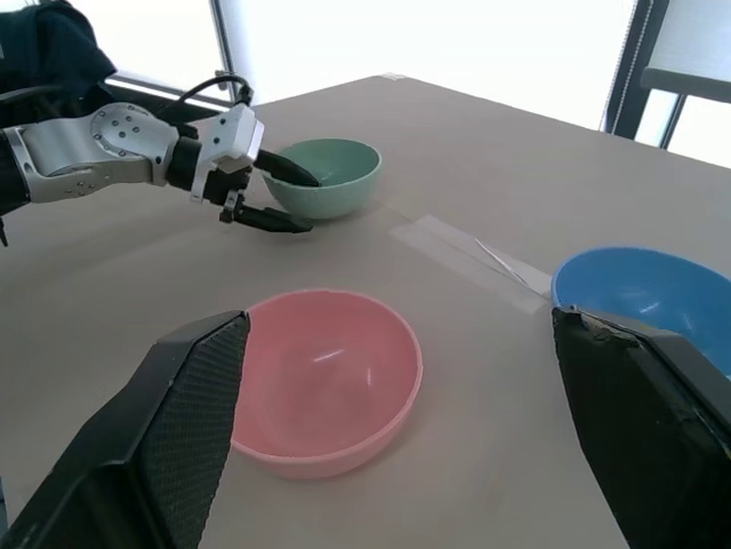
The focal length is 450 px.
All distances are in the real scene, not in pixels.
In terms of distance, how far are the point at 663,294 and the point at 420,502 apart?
0.244m

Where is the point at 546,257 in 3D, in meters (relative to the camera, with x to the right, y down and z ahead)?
(0.182, -0.016, 0.437)

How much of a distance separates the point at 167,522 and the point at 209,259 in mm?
407

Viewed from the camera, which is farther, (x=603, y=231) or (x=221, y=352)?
(x=603, y=231)

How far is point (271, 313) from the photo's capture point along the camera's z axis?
0.300 meters

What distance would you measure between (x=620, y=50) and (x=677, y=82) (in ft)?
0.406

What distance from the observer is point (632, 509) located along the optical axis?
71 mm

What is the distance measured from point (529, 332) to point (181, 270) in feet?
1.058

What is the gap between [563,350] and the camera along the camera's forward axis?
3.74 inches

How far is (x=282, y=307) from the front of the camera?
0.303 metres

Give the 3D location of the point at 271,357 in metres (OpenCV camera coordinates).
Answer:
(-0.060, 0.056, 0.305)

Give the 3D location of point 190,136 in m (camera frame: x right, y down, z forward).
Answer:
(-0.154, -0.126, 0.409)

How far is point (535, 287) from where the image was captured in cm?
40.5

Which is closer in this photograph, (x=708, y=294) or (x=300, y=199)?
(x=708, y=294)

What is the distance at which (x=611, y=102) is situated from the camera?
894 mm

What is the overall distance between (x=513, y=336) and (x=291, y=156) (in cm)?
30.7

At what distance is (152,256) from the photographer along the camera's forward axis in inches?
17.79

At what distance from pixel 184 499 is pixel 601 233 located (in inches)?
19.37

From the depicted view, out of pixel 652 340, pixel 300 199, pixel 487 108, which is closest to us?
pixel 652 340

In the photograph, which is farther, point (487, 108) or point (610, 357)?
point (487, 108)

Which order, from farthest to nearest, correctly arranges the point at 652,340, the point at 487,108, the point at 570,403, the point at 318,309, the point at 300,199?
the point at 487,108 > the point at 300,199 > the point at 318,309 > the point at 570,403 > the point at 652,340

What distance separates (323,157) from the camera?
1.698 feet

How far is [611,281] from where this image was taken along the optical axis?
1.126ft
